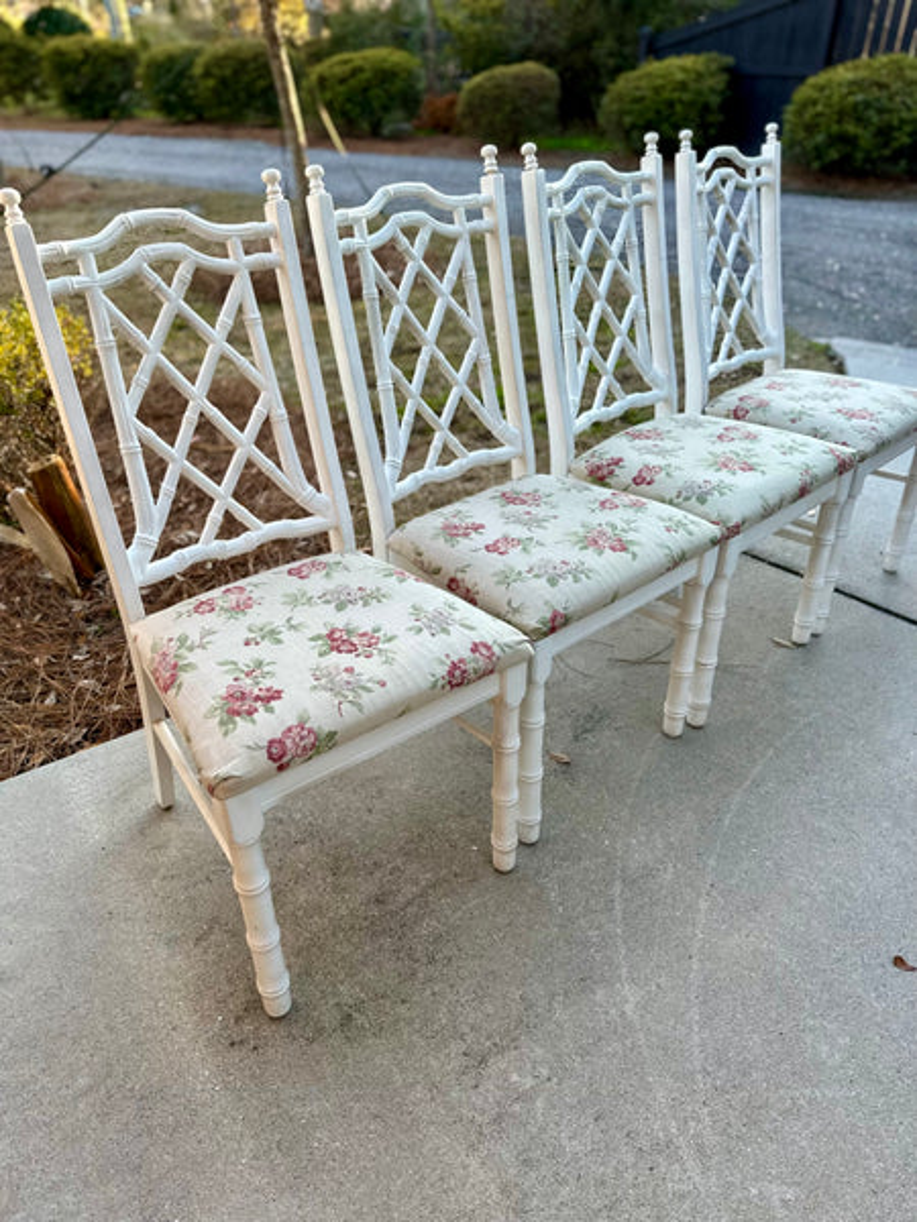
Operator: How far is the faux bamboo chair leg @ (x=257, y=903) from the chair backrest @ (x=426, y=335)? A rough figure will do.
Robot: The real-world distance between the faux bamboo chair leg @ (x=257, y=903) and the chair backrest @ (x=426, y=335) is approximately 0.9m.
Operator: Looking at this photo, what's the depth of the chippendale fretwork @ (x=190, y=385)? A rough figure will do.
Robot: The depth of the chippendale fretwork @ (x=190, y=385) is 1.6m.
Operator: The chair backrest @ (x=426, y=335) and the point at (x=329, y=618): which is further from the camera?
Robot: Measured from the camera, the farther of the chair backrest @ (x=426, y=335) and the point at (x=329, y=618) is the chair backrest @ (x=426, y=335).
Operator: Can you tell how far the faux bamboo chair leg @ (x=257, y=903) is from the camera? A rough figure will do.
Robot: The faux bamboo chair leg @ (x=257, y=903) lies at roughly 1.4m from the camera.
